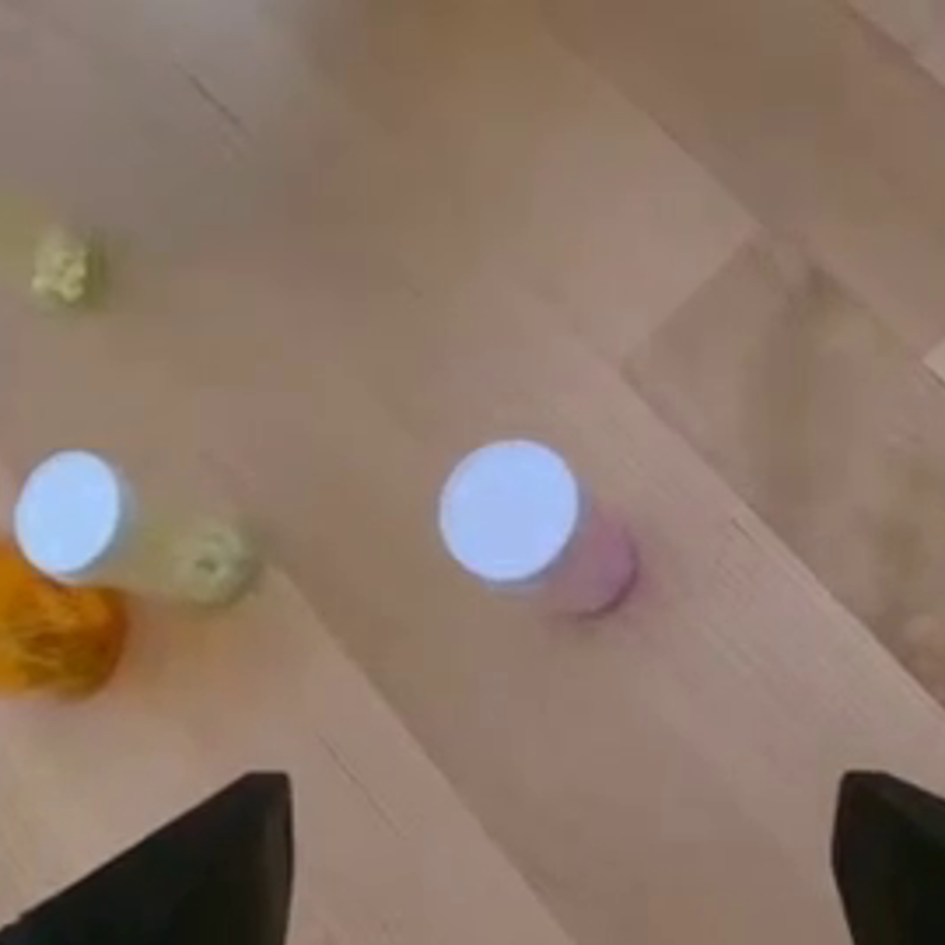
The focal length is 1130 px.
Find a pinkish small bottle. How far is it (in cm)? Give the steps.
Position in the image: (537, 540)
Edges: (487, 583), (583, 487)
Apparent size = sqrt((583 - 487)^2 + (583 - 487)^2) = 136 px
Physical size: about 2.4 cm
Depth = focal length * physical size / apparent size = 1130 * 2.4 / 136 = 19.9 cm
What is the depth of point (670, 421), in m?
0.26
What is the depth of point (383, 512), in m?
0.28
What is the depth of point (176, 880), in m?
0.08
